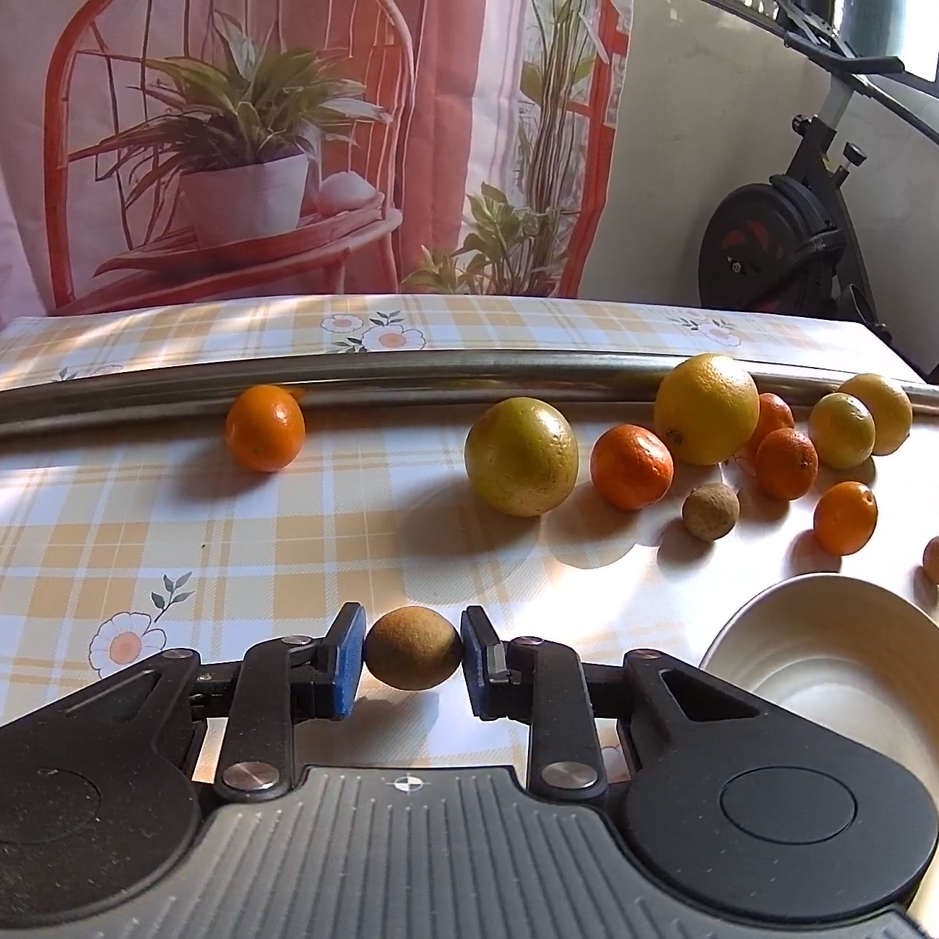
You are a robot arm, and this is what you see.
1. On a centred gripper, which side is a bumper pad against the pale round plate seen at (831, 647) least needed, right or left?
left
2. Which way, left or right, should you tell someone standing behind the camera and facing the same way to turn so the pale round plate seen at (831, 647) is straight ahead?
right
